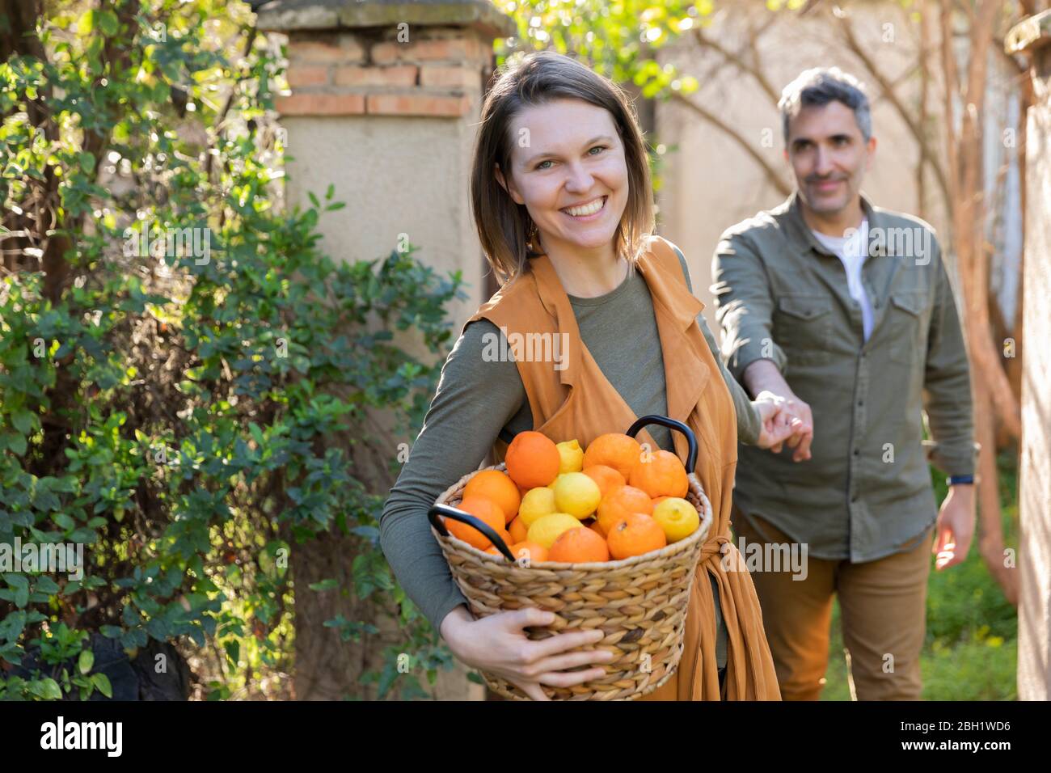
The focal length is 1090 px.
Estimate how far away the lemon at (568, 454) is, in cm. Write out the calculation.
Opposite edges: (570, 440), (570, 472)
Physical span ≈ 5.7 cm
Span in pixels = 472 - 440 = 32 px
Depth = focal length × physical span / span in pixels = 1090 × 5.7 / 32 = 194.2 cm
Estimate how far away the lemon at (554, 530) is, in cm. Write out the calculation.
Opposite edges: (530, 542), (570, 514)
Physical span ≈ 7.7 cm
Span in pixels = √((570 - 530)² + (542 - 514)²) = 49 px
Depth = focal length × physical span / span in pixels = 1090 × 7.7 / 49 = 171.3 cm
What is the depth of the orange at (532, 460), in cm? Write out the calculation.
Opposite edges: (527, 431), (527, 490)
Physical span ≈ 10.1 cm
Span in pixels = 490 - 431 = 59 px
Depth = focal length × physical span / span in pixels = 1090 × 10.1 / 59 = 186.6 cm
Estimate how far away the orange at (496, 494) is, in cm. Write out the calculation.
Opposite edges: (468, 480), (519, 508)
Physical span ≈ 9.9 cm
Span in pixels = √((519 - 468)² + (508 - 480)²) = 58 px
Depth = focal length × physical span / span in pixels = 1090 × 9.9 / 58 = 186.1 cm
